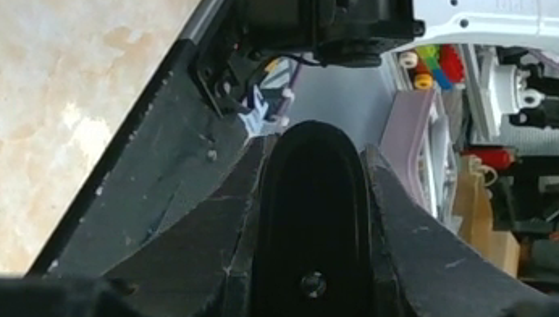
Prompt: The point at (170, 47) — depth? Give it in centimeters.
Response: 51.8 centimeters

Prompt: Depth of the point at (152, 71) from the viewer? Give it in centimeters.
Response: 49.8 centimeters

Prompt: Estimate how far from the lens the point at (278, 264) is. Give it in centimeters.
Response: 8.7 centimeters

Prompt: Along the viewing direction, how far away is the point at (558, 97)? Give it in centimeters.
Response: 150.3 centimeters

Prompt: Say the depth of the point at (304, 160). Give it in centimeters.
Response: 9.0 centimeters

